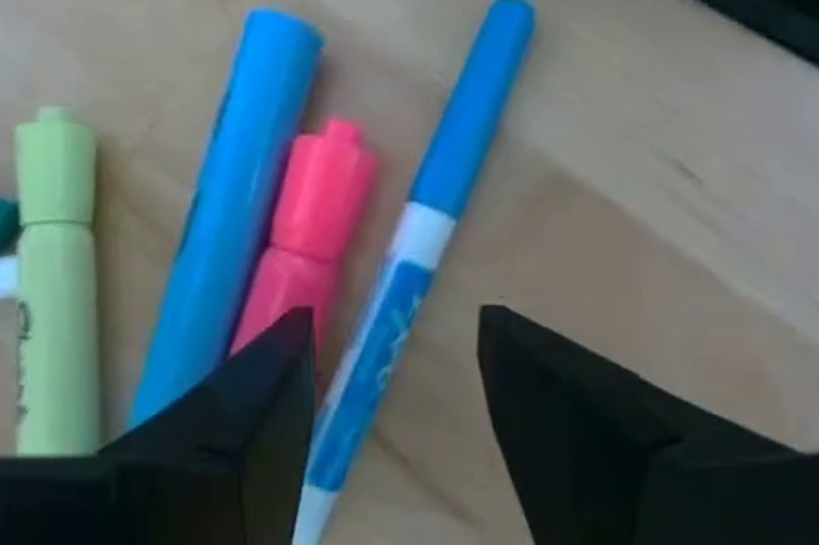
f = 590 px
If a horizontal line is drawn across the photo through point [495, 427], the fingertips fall above it.
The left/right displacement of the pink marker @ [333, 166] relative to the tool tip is 1 cm to the left.
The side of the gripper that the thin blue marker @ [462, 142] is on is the right.
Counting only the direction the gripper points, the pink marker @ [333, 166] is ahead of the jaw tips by 2 cm.
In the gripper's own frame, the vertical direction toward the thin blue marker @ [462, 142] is up.
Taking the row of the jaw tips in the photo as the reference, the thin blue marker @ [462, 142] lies above it.
